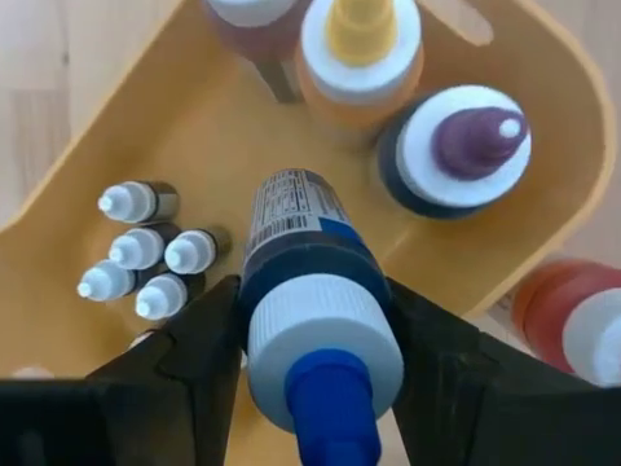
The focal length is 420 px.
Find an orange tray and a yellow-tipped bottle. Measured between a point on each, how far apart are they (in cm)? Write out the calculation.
Orange tray: pixel (192, 130), depth ~ 19.5 cm
Yellow-tipped bottle: pixel (362, 38), depth ~ 8.7 cm
Difference in the image plane ~ 5.6 cm
Depth difference = 19.5 - 8.7 = 10.8 cm
Distance = sqrt(difference in the image plane**2 + depth difference**2) = sqrt(5.6**2 + 10.8**2) = 12.2 cm
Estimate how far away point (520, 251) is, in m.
0.12
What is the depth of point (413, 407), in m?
0.09
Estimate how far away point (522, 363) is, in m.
0.06
